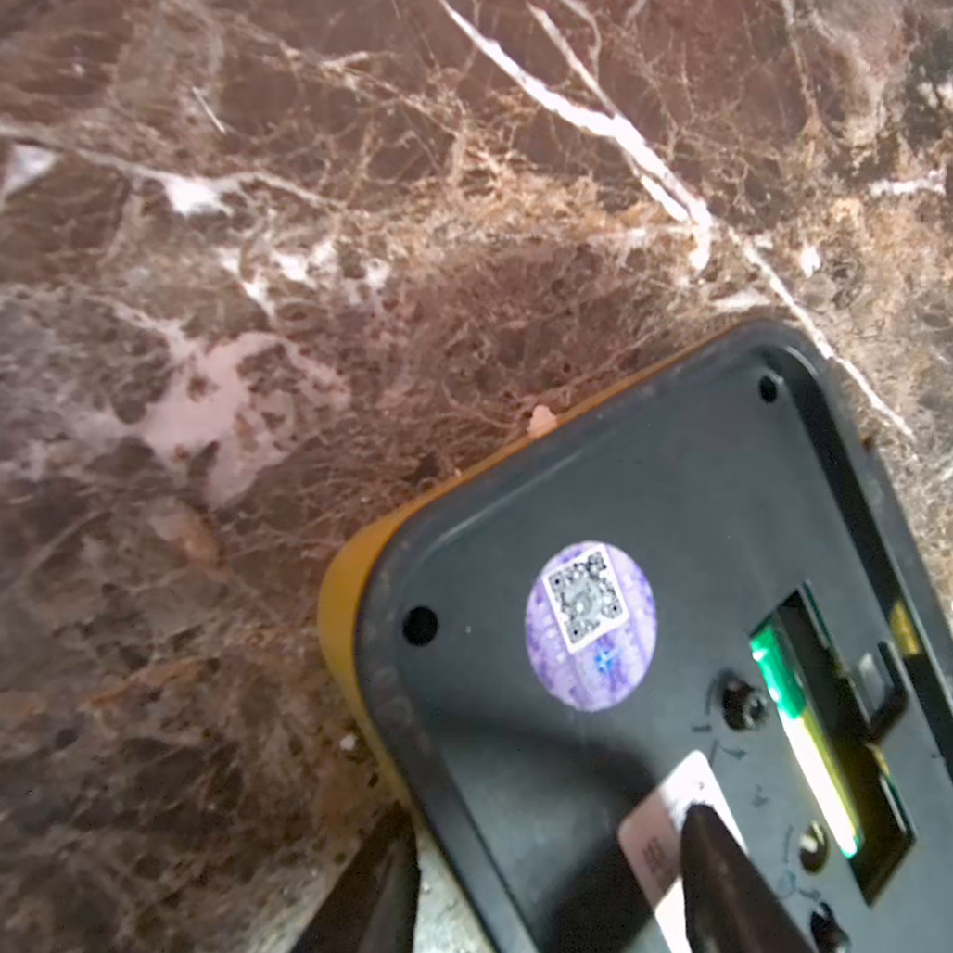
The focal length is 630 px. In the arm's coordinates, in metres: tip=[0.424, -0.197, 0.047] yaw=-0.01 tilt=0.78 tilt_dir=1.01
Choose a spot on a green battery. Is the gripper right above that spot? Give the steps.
Green battery: pixel (806, 744)
Spot straight below the gripper: (544, 839)
Error right in the picture ≈ 0.051 m
Error up in the picture ≈ 0.010 m
Picture right, in the arm's axes = (cos(yaw), sin(yaw)) = (cos(-0.01), sin(-0.01)) = (1.000, -0.010)
Picture up, in the arm's axes = (-sin(yaw), cos(yaw)) = (0.010, 1.000)
Move = error right · picture right + error up · picture up = 0.051 · (1.000, -0.010) + 0.010 · (0.010, 1.000) = (0.051, 0.009) m
Target = tip + move = (0.424, -0.197) + (0.051, 0.009) = (0.475, -0.188) m
Length of the move = √(0.051² + 0.009²) = 0.052 m
Lined up (within 0.02 m)? 0.052 ≥ 0.02, so no
